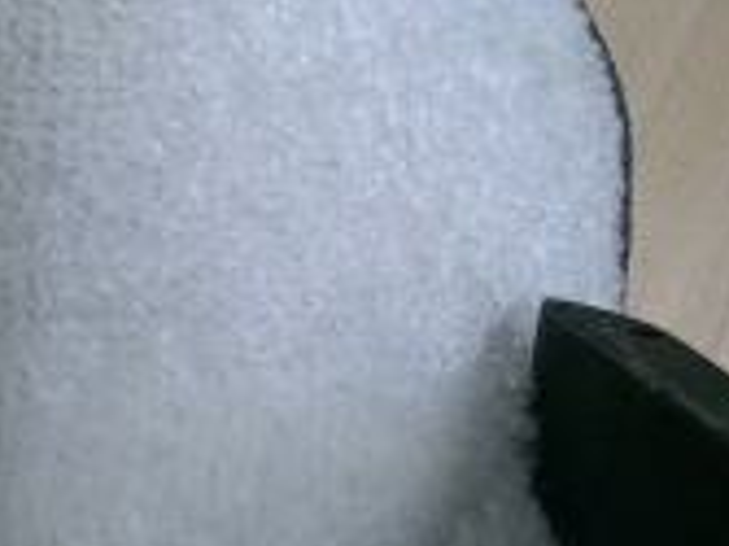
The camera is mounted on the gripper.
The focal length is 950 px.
Quick one: depth of the spot at (x=534, y=334)? A rough figure will do.
About 10 cm from the camera.
In this photo, does the spot at (x=552, y=530) lie less than 20 cm from the point the shot was taken from? Answer yes or no.
Yes
From this vantage point, how far off is the spot at (x=163, y=115)? A rough figure will do.
Approximately 9 cm.
Tell me the distance from the viewpoint to the spot at (x=181, y=482). A rough figure will do.
8 cm or so.
Let me know the depth of the spot at (x=54, y=19). A rough figure will do.
The spot at (x=54, y=19) sits about 9 cm away.
How far away does the spot at (x=521, y=373) sit from the point where this was shot? A rough figure will do.
It's roughly 10 cm from the lens.
distance from camera to the spot at (x=604, y=487)? A rough figure will do.
9 cm or so.
What is the true 3D distance from the spot at (x=54, y=19) to the spot at (x=181, y=482)? A rough figure will do.
I get 5 cm.
